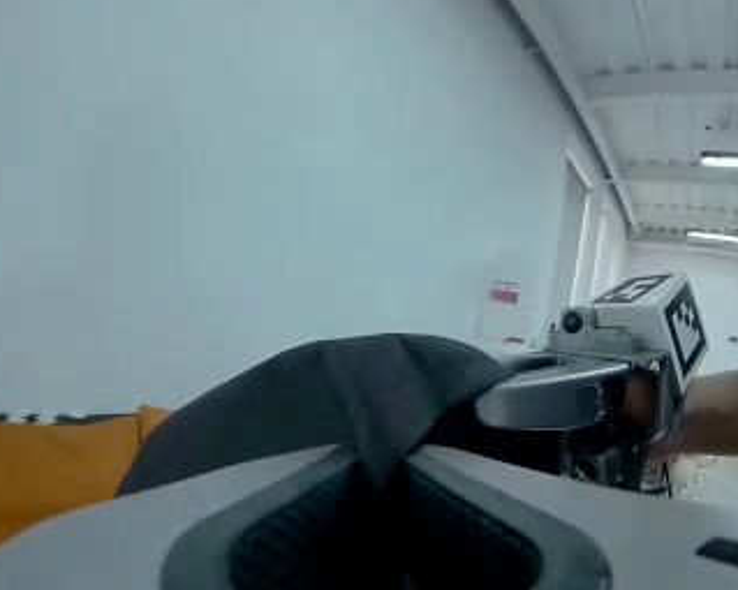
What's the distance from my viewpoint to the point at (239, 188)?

0.85 metres

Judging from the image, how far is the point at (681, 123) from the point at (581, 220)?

1.39 metres

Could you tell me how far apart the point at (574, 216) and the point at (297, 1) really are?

3.23 metres

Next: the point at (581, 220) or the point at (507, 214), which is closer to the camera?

The point at (507, 214)

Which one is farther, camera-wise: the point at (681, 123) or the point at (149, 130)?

The point at (681, 123)

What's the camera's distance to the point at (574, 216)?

3.13 metres

